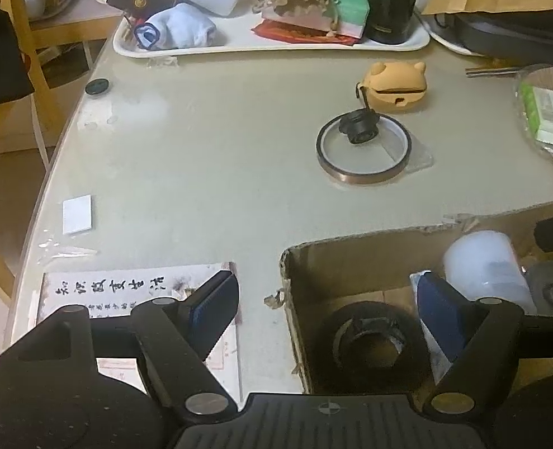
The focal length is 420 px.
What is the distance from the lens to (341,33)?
49.1 centimetres

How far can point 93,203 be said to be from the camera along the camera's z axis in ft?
1.134

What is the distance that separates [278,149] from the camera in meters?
0.388

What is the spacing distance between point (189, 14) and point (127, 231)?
0.294m

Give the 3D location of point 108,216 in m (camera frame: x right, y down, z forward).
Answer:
(-0.144, -0.004, 0.338)

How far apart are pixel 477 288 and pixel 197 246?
0.678 ft

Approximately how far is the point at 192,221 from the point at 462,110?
1.067 feet

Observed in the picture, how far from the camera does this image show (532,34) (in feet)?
1.393

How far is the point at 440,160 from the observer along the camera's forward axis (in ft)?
1.259

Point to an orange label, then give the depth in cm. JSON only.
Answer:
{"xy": [483, 266], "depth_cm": 23.5}

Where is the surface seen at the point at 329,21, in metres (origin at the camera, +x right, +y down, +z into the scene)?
(0.062, -0.255, 0.477)

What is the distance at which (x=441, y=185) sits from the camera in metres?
0.363

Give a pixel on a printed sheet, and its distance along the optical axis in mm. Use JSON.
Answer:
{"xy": [119, 294], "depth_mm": 294}

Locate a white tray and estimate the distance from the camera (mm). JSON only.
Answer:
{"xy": [275, 42], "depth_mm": 497}

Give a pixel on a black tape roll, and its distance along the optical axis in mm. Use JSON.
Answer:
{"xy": [369, 339], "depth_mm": 258}

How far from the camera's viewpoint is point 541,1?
364mm

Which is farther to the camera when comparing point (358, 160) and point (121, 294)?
point (358, 160)

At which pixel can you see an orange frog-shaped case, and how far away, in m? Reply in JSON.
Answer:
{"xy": [397, 81], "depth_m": 0.389}

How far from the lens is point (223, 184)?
1.185 ft

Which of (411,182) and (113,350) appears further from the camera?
(411,182)

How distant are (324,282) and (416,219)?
0.402 feet

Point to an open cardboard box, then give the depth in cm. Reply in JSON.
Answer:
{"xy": [349, 255], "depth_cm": 24.9}

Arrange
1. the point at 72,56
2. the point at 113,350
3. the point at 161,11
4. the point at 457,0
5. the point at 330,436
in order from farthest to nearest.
the point at 72,56 > the point at 161,11 > the point at 457,0 > the point at 113,350 > the point at 330,436
